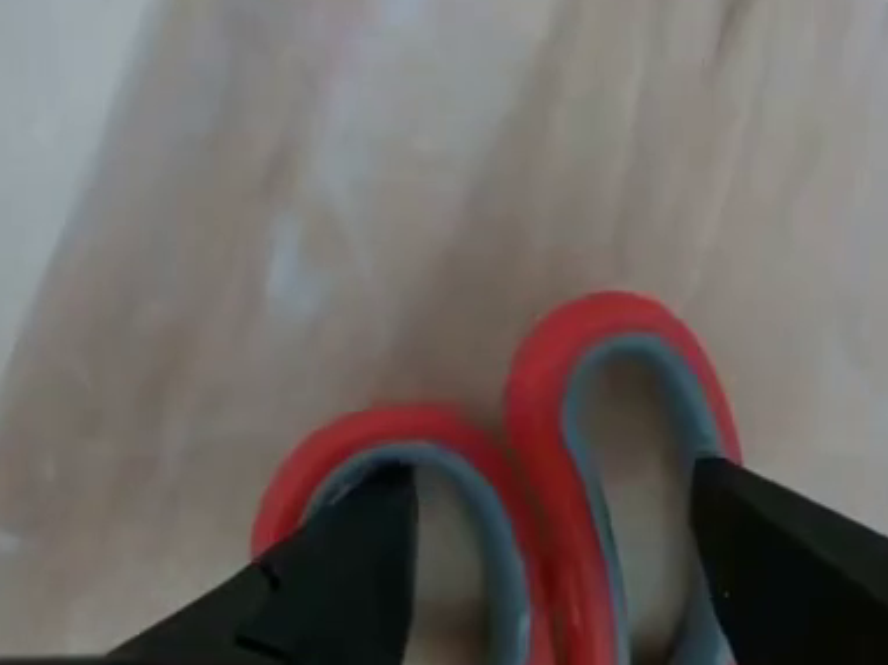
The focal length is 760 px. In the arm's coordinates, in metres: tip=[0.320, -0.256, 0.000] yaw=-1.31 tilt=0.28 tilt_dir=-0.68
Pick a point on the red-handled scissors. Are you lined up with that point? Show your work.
Red-handled scissors: at (568, 512)
Spot straight below the gripper: (549, 485)
Error right in the picture ≈ 0.001 m
Error up in the picture ≈ -0.002 m
Picture right, in the arm's axes = (cos(yaw), sin(yaw)) = (cos(-1.31), sin(-1.31)) = (0.258, -0.966)
Picture up, in the arm's axes = (-sin(yaw), cos(yaw)) = (0.966, 0.258)
Move = error right · picture right + error up · picture up = 0.001 · (0.258, -0.966) + (-0.002) · (0.966, 0.258) = (-0.002, -0.001) m
New position = tip + move = (0.320, -0.256) + (-0.002, -0.001) = (0.318, -0.257) m
Distance to move = √((-0.002)² + (-0.001)²) = 0.002 m
Lined up (within 0.02 m)? 0.002 < 0.02, so yes
